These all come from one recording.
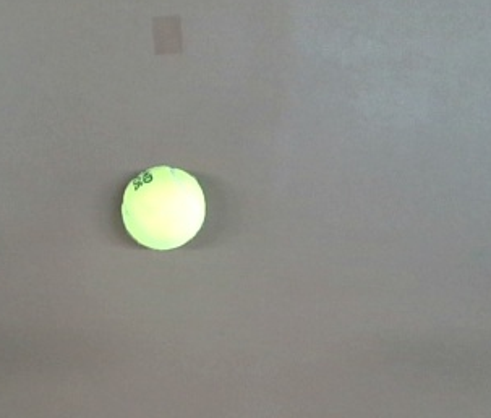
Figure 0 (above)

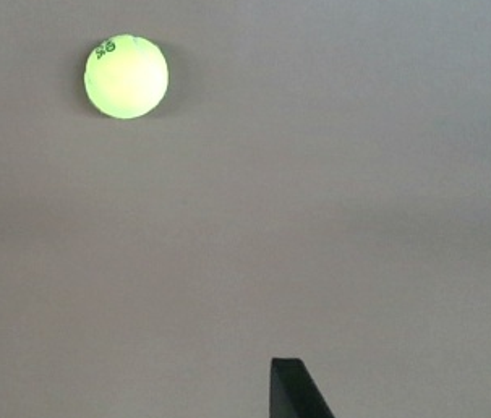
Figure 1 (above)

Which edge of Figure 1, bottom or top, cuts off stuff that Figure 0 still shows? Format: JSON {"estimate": "top"}
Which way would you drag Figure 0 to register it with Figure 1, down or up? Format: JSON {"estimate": "up"}
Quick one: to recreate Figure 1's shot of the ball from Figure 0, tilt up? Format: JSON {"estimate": "no"}
